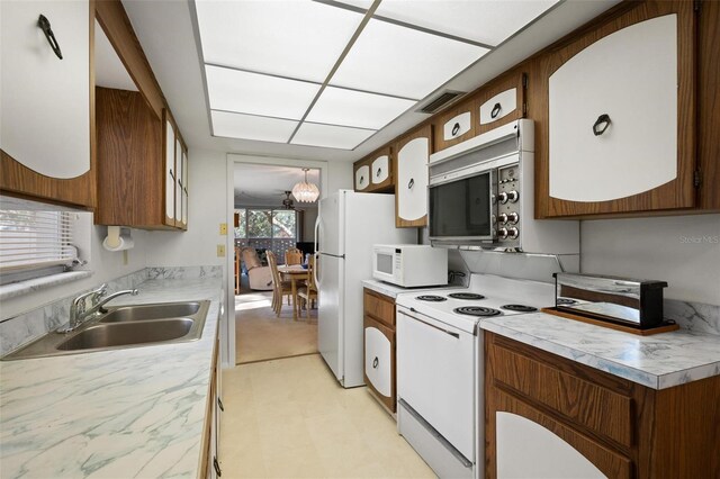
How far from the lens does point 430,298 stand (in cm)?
211

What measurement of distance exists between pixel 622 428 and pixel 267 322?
4.48m

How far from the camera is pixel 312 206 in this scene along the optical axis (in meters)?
10.7

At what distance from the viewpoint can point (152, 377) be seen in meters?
0.92

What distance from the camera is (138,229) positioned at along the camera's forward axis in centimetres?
285

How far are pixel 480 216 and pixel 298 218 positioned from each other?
9.39 m

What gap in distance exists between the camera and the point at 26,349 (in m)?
1.14

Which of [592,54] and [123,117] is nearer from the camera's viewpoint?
[592,54]

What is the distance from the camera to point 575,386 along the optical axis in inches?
44.3

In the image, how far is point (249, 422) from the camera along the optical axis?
2.32 metres

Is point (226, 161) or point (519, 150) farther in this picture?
point (226, 161)

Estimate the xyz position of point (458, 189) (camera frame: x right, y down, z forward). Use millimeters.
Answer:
(592, -301, 2051)

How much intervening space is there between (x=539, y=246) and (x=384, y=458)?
145 cm

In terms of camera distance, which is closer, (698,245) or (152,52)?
(698,245)

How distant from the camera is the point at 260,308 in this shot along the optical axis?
5805 mm

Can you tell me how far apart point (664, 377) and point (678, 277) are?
2.23 ft

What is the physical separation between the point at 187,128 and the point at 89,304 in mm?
1666

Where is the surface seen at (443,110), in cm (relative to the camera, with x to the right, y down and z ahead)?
(57, -87, 231)

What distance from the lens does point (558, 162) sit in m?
1.54

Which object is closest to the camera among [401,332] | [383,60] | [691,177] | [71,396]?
[71,396]

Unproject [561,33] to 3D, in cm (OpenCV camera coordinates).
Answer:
(87, -89, 147)

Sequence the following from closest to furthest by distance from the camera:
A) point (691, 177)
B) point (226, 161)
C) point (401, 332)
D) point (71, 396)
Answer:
1. point (71, 396)
2. point (691, 177)
3. point (401, 332)
4. point (226, 161)

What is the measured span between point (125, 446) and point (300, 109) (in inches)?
82.8
